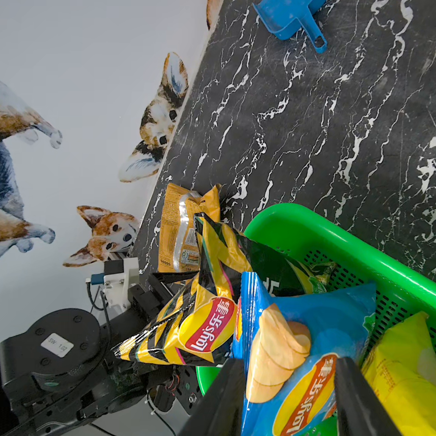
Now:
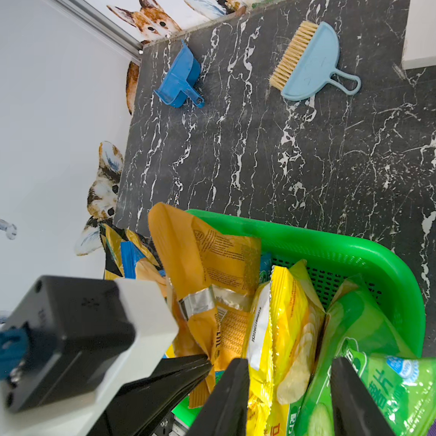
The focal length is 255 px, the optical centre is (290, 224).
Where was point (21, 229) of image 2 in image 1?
[66, 138]
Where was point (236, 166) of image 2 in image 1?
[350, 151]
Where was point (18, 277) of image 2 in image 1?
[57, 192]
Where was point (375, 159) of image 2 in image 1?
out of view
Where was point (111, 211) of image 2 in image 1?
[163, 140]
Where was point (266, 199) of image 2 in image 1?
[385, 211]
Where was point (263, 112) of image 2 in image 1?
[413, 91]
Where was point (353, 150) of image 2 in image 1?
out of view
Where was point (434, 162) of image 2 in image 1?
out of view
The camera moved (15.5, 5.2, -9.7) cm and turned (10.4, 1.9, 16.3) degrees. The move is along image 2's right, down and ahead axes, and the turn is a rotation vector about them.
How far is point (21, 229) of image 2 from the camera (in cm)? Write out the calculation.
Same point in image 1: (66, 138)
Lens distortion: small, but non-square pixels can throw off triangulation
Depth ≈ 57.5 cm
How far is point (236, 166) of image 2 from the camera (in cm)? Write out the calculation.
Same point in image 1: (350, 151)
Lens distortion: small, but non-square pixels can throw off triangulation
Depth ≈ 48.2 cm
